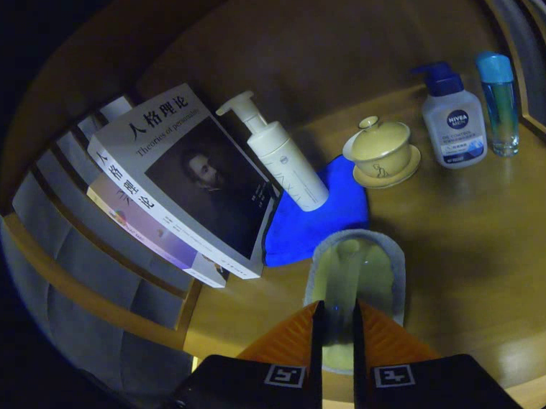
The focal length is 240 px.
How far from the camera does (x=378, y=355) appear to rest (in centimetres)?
7.0

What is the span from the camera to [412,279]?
153 millimetres

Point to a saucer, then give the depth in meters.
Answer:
(398, 177), 0.222 meters

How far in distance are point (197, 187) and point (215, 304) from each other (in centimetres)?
17.7

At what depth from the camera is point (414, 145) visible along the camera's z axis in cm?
24.3

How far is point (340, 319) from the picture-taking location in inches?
4.62

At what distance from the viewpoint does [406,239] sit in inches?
7.22

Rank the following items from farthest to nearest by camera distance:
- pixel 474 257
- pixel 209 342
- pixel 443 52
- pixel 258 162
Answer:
pixel 258 162
pixel 209 342
pixel 443 52
pixel 474 257

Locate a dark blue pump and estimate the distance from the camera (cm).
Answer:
[444,82], 13.6 cm

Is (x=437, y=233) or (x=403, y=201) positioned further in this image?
(x=403, y=201)

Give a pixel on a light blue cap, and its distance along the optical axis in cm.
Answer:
(496,67), 9.4 cm

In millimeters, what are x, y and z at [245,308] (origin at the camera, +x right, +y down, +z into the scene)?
(-39, 135, 251)

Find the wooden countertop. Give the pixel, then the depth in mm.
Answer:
(510,272), 96 mm

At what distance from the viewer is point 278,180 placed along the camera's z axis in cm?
26.2

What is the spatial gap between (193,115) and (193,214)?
0.144 meters

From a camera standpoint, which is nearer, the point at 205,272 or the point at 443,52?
the point at 443,52

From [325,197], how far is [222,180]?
12.5cm

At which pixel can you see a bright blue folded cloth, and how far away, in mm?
(316, 218), 252 mm

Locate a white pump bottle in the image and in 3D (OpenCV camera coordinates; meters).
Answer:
(281, 154), at (0.007, -0.059, 0.239)

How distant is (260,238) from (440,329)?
0.752 ft

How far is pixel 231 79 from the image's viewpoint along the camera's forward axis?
0.280 m

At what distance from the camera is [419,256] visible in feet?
0.534

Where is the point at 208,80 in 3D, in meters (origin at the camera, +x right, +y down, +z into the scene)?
(-0.108, -0.200, 0.288)
